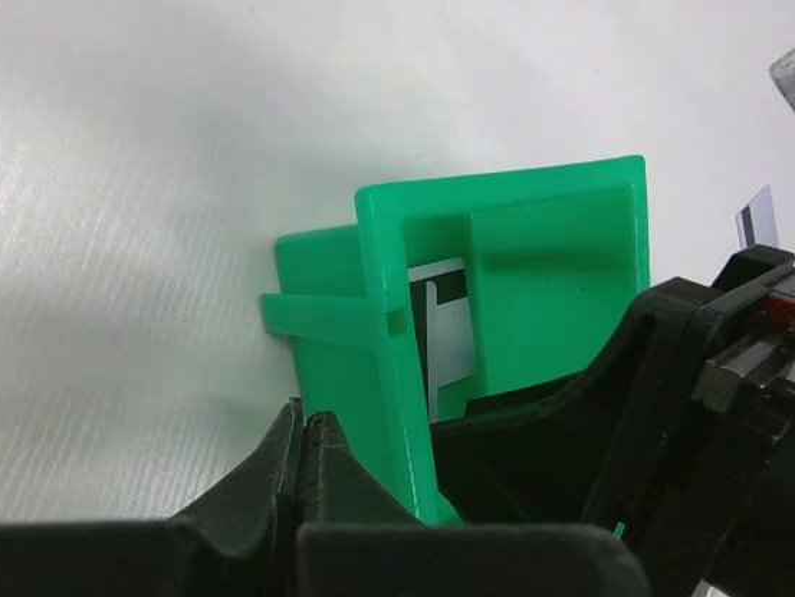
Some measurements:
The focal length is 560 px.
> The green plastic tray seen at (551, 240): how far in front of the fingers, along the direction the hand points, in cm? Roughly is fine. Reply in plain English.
That'd be 10 cm.
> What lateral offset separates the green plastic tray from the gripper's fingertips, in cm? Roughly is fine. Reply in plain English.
Roughly 9 cm to the right.
